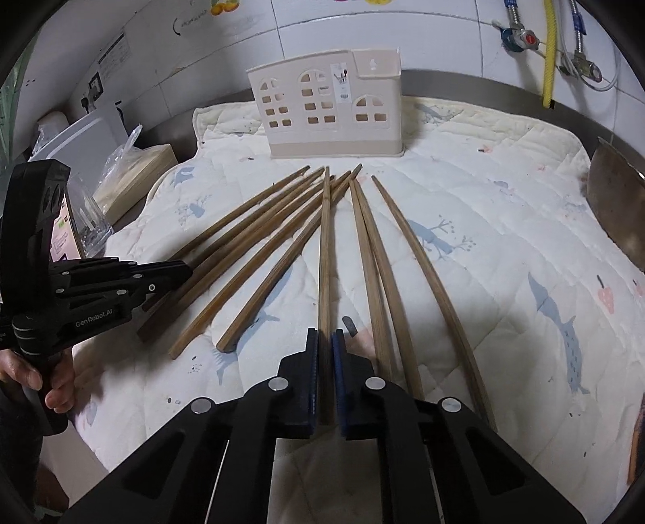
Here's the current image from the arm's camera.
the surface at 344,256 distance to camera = 17 cm
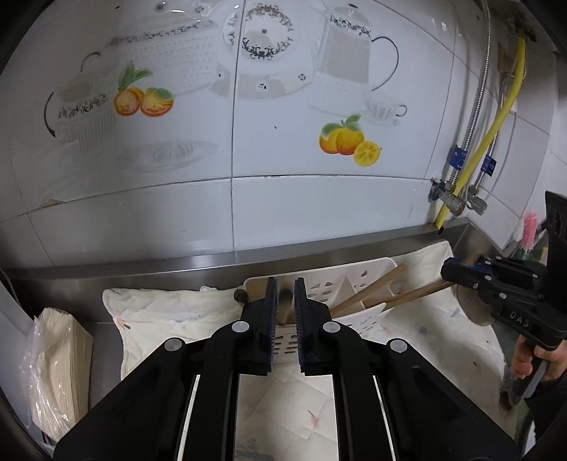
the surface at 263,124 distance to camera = 21 cm
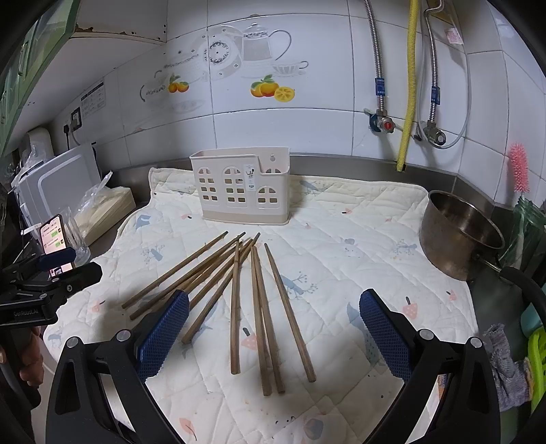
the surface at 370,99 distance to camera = 36 cm
